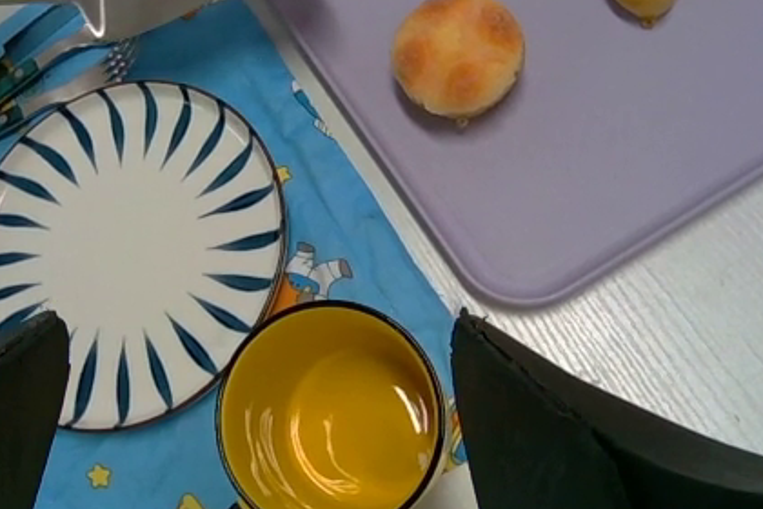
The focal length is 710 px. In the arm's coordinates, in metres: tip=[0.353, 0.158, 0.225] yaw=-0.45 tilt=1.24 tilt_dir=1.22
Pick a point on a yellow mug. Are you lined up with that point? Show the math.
Yellow mug: at (331, 404)
Spot straight below the gripper: (387, 425)
Offset right in the picture ≈ -0.026 m
Offset up in the picture ≈ 0.010 m
Picture right, in the arm's axes = (cos(yaw), sin(yaw)) = (cos(-0.45), sin(-0.45)) = (0.900, -0.435)
Picture up, in the arm's axes = (-sin(yaw), cos(yaw)) = (0.435, 0.900)
Move = offset right * picture right + offset up * picture up = -0.026 * (0.900, -0.435) + 0.010 * (0.435, 0.900) = (-0.019, 0.020) m
Goal = tip + move = (0.353, 0.158) + (-0.019, 0.020) = (0.334, 0.178) m
Distance to move = sqrt((-0.019)^2 + 0.020^2) = 0.028 m
Lined up (within 0.02 m)? 0.028 >= 0.02, so no
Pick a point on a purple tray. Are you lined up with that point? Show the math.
Purple tray: at (629, 128)
Spot straight below the gripper: (387, 425)
Offset right in the picture ≈ 0.125 m
Offset up in the picture ≈ 0.139 m
Picture right, in the arm's axes = (cos(yaw), sin(yaw)) = (cos(-0.45), sin(-0.45)) = (0.900, -0.435)
Picture up, in the arm's axes = (-sin(yaw), cos(yaw)) = (0.435, 0.900)
Move = offset right * picture right + offset up * picture up = 0.125 * (0.900, -0.435) + 0.139 * (0.435, 0.900) = (0.173, 0.071) m
Goal = tip + move = (0.353, 0.158) + (0.173, 0.071) = (0.526, 0.229) m
Distance to move = sqrt(0.173^2 + 0.071^2) = 0.187 m
Lined up (within 0.02 m)? 0.187 >= 0.02, so no
